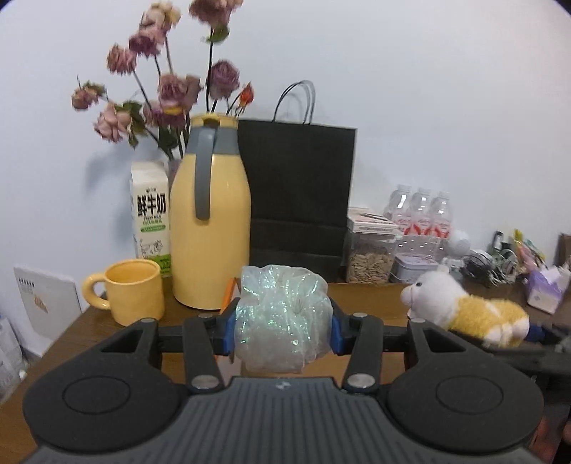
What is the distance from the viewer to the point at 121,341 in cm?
7.7

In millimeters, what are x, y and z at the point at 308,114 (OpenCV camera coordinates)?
(59, -289, 575)

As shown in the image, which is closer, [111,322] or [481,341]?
[481,341]

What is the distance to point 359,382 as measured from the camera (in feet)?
0.196

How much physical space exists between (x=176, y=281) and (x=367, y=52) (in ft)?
2.210

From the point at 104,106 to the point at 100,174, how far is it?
19.5 centimetres

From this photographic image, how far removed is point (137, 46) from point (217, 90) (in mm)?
165

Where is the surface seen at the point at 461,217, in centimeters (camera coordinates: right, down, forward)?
(51.5, -6.1, 64.9)

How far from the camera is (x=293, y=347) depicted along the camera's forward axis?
0.388 ft

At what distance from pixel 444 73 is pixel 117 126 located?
2.602ft

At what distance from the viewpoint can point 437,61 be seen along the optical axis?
1.710 ft

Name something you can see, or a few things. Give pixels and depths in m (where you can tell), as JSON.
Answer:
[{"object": "box", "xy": [230, 293]}, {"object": "crumpled iridescent plastic wad", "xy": [282, 318], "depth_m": 0.123}, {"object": "black paper bag", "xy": [299, 200], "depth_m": 0.523}, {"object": "sheep", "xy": [467, 310], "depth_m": 0.171}, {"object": "yellow jug", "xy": [210, 228], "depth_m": 0.380}, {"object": "yellow mug", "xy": [132, 296], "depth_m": 0.330}]

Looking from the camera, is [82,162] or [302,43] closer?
[302,43]

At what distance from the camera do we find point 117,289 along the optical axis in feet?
1.055

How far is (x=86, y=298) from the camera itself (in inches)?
13.16

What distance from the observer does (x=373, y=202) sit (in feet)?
2.092

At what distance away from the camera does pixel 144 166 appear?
458 mm

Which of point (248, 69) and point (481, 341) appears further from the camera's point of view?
point (248, 69)
